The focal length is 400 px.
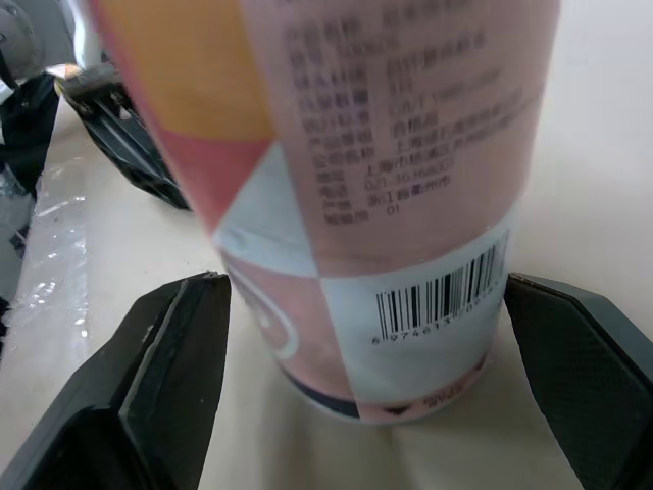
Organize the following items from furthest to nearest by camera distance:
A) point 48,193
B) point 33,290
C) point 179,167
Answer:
1. point 48,193
2. point 33,290
3. point 179,167

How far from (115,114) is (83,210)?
47 mm

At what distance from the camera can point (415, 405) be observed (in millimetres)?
86

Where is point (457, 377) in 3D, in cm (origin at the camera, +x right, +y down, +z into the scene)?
(2.7, 2.8, 8.4)

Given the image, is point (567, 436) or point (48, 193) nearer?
point (567, 436)

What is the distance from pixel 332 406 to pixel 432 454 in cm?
2.4

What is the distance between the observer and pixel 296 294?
6.4 cm

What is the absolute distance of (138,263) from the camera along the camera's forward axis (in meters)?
0.147

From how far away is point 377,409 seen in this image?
0.086 m

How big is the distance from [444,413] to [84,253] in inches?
5.82

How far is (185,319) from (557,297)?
69 mm

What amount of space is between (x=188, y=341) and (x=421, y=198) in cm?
4.5

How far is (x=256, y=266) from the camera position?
2.49 inches

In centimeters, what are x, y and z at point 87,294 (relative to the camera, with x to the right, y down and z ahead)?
(-8.7, 1.7, 14.2)

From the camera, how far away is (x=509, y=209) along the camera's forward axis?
0.065m

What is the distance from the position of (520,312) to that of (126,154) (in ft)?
0.524

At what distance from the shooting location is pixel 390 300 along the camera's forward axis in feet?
0.206

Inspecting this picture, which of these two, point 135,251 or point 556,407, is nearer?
point 556,407

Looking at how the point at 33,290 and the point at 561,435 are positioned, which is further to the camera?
the point at 33,290

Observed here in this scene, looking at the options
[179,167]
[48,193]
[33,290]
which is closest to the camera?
[179,167]

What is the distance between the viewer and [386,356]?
7.2cm

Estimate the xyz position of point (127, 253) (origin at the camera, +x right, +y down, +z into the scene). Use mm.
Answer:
(-78, 3, 153)

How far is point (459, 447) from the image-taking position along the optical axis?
0.085m
